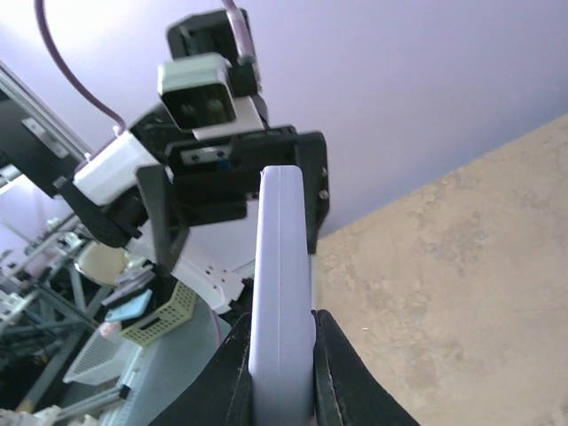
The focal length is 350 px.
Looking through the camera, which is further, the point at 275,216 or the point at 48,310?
the point at 48,310

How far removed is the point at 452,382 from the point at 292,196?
17.79 inches

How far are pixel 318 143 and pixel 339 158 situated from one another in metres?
0.570

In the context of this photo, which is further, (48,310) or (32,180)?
(48,310)

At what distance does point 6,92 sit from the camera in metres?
0.759

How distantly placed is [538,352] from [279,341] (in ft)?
1.526

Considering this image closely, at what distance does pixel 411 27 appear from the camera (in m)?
0.643

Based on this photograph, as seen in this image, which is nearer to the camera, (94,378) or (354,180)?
(354,180)

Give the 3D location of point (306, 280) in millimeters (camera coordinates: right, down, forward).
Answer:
(5, 15, 74)

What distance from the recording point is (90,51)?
70.5cm

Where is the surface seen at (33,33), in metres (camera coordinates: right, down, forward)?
(-0.508, -0.360, 0.696)

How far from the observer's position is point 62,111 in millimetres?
784

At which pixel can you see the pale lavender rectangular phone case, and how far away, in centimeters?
[282, 266], 7.4 centimeters

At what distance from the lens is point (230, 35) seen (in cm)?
27.3

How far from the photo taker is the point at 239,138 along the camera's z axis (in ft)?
0.844

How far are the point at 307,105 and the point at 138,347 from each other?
0.815 metres

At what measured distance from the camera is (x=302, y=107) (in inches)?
29.19

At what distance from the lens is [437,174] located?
0.796 m
